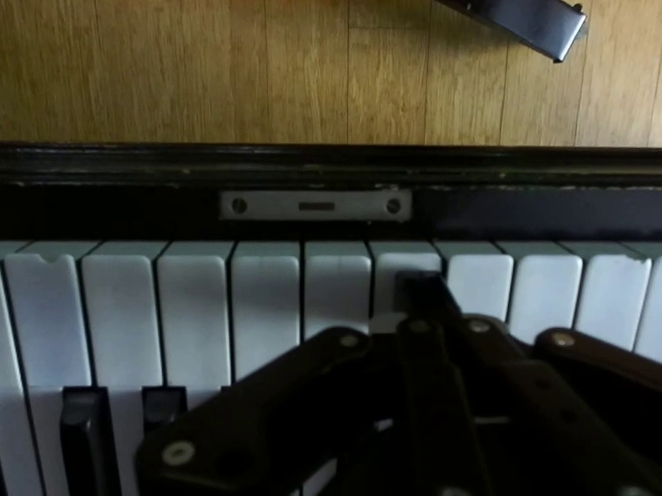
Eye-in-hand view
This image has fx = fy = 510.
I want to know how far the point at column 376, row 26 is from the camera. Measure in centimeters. 83.1
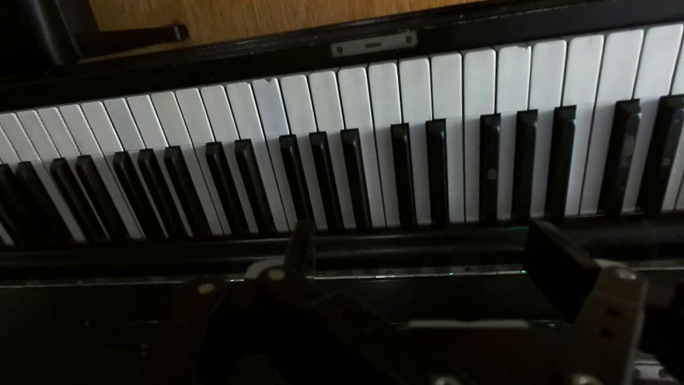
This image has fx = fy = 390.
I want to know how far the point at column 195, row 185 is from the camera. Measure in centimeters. 37.2
